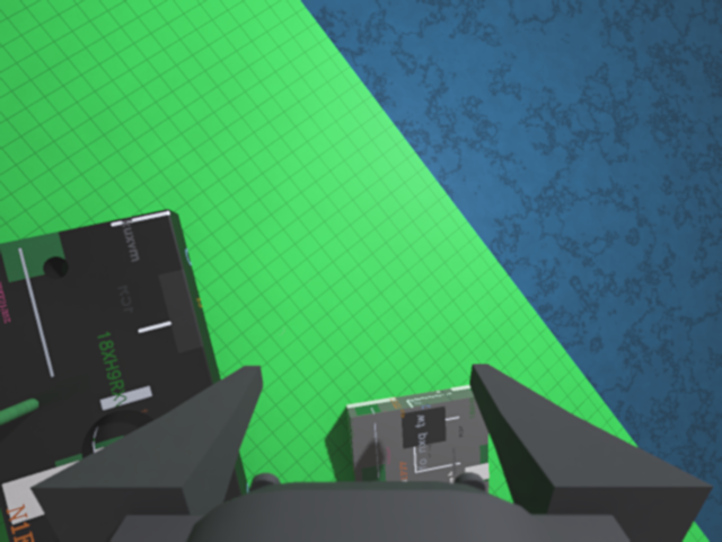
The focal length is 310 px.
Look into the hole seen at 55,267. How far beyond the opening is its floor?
0.9 cm
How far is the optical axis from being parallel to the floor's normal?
9 deg
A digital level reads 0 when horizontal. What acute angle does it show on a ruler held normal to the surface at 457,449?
79 deg
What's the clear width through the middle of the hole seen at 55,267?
0.9 cm
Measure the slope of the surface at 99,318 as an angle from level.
0 deg
